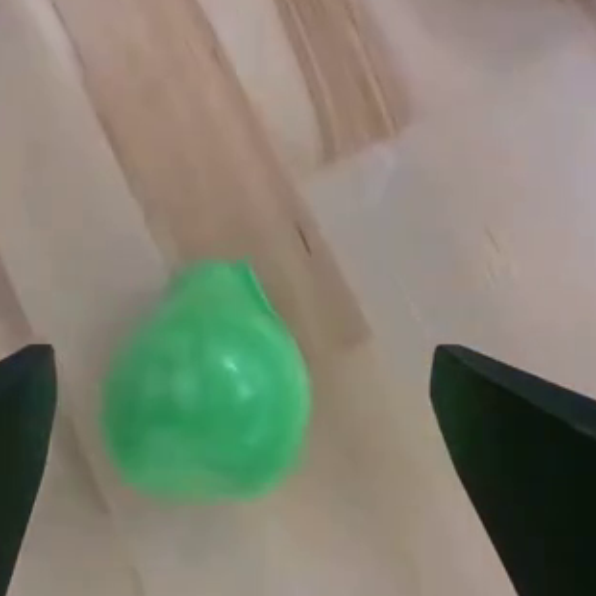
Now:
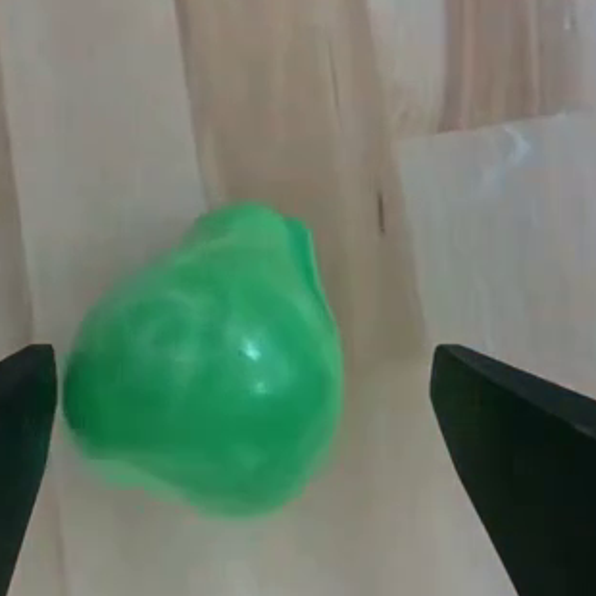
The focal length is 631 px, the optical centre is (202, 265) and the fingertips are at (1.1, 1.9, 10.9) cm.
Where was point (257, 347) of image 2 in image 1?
[234, 361]
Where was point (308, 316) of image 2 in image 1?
[266, 330]
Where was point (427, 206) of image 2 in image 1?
[335, 223]
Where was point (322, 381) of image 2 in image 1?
[288, 372]
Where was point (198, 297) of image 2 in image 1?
[180, 335]
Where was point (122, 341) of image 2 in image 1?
[135, 388]
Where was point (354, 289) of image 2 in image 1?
[300, 302]
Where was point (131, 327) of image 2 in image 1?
[138, 374]
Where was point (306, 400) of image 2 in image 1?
[282, 392]
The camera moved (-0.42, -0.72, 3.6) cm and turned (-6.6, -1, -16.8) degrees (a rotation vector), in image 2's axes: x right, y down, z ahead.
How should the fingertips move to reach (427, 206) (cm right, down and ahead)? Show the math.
Match in image 1: (335, 223)
Lens distortion: small
With the camera's turn undone = (335, 223) rotated by (6.6, 1, 16.8) degrees = (365, 193)
Parallax in x = 365 - 427 = -62 px
Pixels from centre = 365 - 202 = 163 px
Depth = (focal length * move right - pixels from centre * move ahead) / parallax = (631 * (-0.42) - 163 * 3.6) / (-62) = (-265.02 - 586.8) / (-62) = -851.82 / (-62) = 13.7 cm
Right of the camera = (x - centre x) * depth / focal length = (427 - 202) * 13.7 / 631 = 4.9 cm
Down from the camera = (y - centre y) * depth / focal length = (206 - 265) * 13.7 / 631 = -1.3 cm
From the fingertips = (right, down, depth) - fingertips = (4.9, -1.3, 13.7) - (1.1, 1.9, 10.9) = (3.8, -3.2, 2.8) cm
Between the fingers? no
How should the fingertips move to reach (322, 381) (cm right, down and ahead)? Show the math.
Match in image 1: (288, 372)
Lens distortion: small
With the camera's turn undone = (288, 372) rotated by (6.6, 1, 16.8) degrees = (274, 321)
Parallax in y = 321 - 381 = -60 px
Pixels from centre = 321 - 265 = 56 px
Depth = (focal length * move down - pixels from centre * move ahead) / parallax = (631 * (-0.72) - 56 * 3.6) / (-60) = (-454.32 - 201.6) / (-60) = -655.92 / (-60) = 10.9 cm
Right of the camera = (x - centre x) * depth / focal length = (322 - 202) * 10.9 / 631 = 2.1 cm
Down from the camera = (y - centre y) * depth / focal length = (381 - 265) * 10.9 / 631 = 2.0 cm
From the fingertips = (right, down, depth) - fingertips = (2.1, 2.0, 10.9) - (1.1, 1.9, 10.9) = (1.0, 0.1, 0.0) cm
Between the fingers? yes
